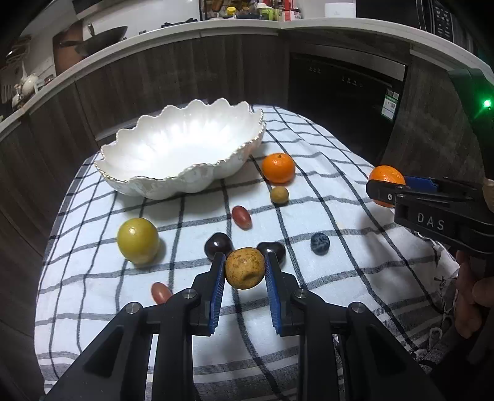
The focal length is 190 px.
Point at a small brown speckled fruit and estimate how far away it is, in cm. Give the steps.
Location: (244, 270)
Opposite edges: (245, 247), (245, 289)
Size in the image = 289 - 247 = 42 px
Real size ≈ 2.5 cm
Distance from the camera = focal length * real size / size in the image = 190 * 2.5 / 42 = 11.3 cm
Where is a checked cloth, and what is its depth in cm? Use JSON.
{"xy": [378, 263], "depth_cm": 15.8}
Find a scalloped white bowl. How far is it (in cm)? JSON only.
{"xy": [175, 150], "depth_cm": 33.2}
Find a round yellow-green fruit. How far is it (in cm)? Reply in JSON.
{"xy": [138, 240], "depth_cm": 15.8}
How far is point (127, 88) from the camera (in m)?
0.57
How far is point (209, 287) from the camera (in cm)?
8.0
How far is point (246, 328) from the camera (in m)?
0.14
